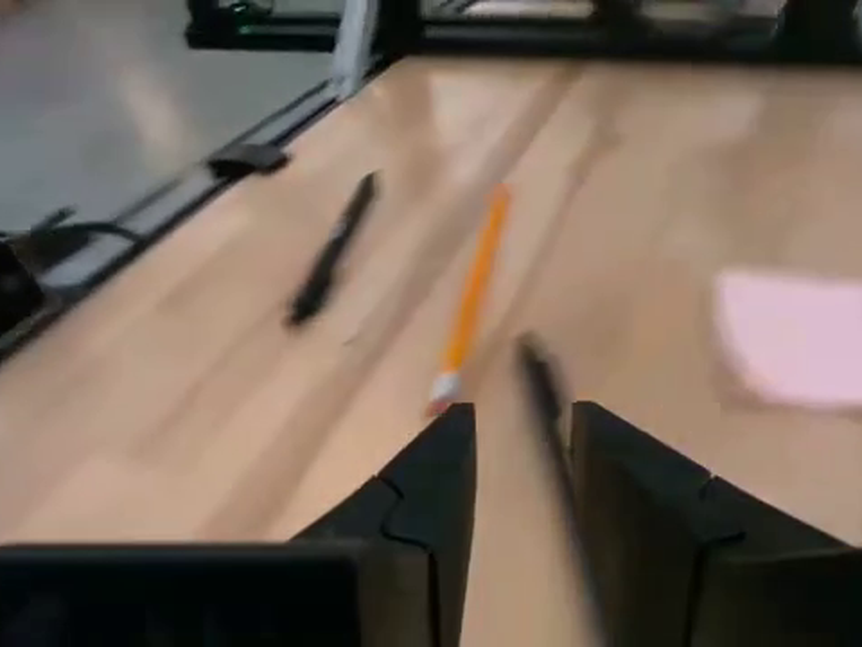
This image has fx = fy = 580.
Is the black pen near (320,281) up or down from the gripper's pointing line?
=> down
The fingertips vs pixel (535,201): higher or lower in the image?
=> lower
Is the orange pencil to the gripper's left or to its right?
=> left
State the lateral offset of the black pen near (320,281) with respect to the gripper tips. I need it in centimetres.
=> left: 8.5 centimetres
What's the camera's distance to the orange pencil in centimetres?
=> 23.9 centimetres
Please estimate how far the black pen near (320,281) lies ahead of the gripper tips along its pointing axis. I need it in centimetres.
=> 19.1 centimetres
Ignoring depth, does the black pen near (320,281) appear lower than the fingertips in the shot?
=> no
